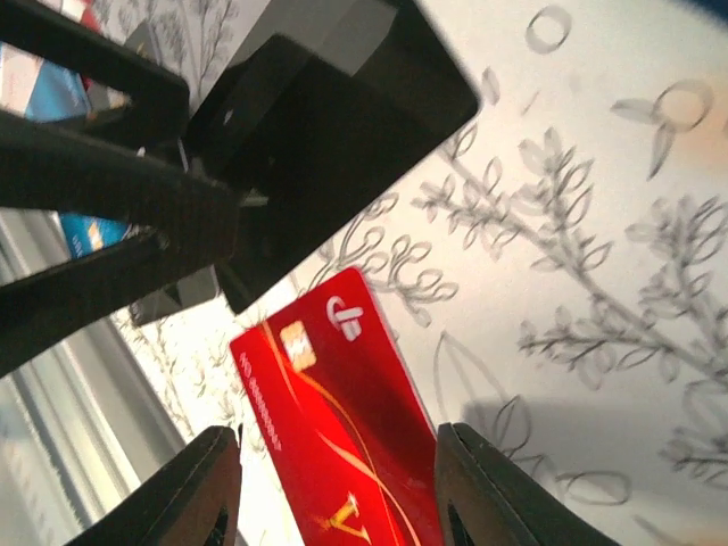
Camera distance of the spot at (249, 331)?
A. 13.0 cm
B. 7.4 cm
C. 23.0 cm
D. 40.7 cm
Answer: A. 13.0 cm
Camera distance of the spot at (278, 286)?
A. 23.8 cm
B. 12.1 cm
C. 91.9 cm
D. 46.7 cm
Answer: B. 12.1 cm
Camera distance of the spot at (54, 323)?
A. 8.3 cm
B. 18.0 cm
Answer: A. 8.3 cm
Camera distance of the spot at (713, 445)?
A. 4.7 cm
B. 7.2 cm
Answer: B. 7.2 cm
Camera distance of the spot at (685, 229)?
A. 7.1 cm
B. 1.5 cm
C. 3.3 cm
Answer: A. 7.1 cm
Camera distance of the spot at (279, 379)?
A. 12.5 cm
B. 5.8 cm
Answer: A. 12.5 cm
